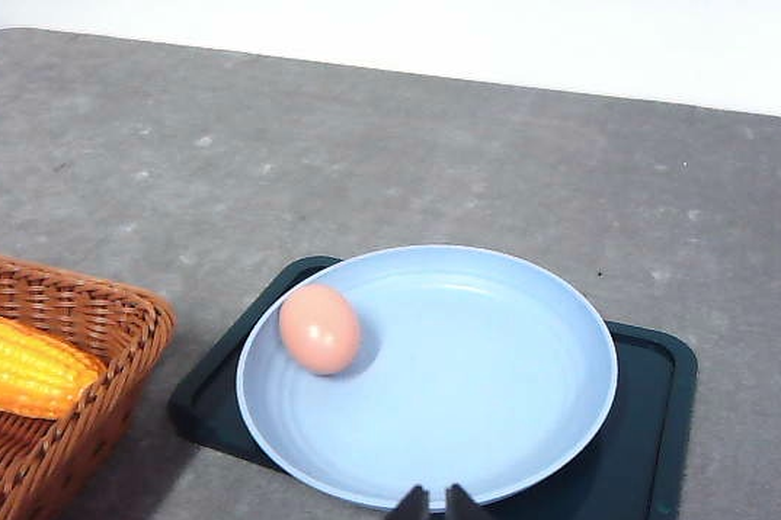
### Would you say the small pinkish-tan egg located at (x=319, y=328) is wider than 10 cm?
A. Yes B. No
B

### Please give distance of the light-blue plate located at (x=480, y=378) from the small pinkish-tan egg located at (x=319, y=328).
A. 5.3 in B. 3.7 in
B

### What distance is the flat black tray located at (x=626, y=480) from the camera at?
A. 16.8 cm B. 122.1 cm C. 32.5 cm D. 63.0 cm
C

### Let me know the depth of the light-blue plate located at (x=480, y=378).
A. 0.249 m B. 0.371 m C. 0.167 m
B

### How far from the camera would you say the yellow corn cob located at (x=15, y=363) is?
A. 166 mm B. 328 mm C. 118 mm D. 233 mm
B

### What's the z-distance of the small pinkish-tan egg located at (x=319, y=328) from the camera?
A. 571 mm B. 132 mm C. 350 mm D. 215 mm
C

